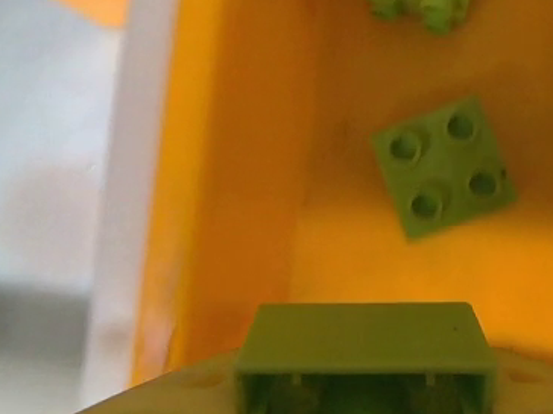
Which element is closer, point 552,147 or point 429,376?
point 429,376

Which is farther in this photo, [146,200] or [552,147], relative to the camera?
[552,147]

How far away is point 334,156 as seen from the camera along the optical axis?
7.08 inches

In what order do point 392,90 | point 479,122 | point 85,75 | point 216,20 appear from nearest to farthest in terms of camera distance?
point 216,20 → point 479,122 → point 392,90 → point 85,75

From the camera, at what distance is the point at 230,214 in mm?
128

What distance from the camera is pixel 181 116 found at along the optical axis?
0.369ft

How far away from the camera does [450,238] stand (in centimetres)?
17.2

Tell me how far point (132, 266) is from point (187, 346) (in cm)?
1.8

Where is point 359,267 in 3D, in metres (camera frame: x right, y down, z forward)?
(0.025, 0.018, 0.178)

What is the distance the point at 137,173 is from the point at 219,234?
0.069 feet

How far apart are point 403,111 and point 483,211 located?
1.63 inches

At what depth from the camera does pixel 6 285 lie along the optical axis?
0.210 m

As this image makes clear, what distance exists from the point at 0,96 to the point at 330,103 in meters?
0.115

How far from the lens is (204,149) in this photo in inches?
4.43

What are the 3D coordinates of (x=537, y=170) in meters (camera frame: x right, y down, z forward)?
(0.076, -0.010, 0.166)

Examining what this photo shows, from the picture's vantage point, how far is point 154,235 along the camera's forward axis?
11.3 cm

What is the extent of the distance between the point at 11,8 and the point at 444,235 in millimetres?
165

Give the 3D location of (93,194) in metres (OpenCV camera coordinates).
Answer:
(-0.059, -0.004, 0.203)

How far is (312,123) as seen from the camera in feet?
0.593

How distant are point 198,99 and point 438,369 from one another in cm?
6.7

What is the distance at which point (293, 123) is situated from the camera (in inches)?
6.50

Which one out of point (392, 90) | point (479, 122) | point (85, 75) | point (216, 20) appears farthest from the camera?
point (85, 75)

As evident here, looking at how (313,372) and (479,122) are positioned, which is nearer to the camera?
(313,372)
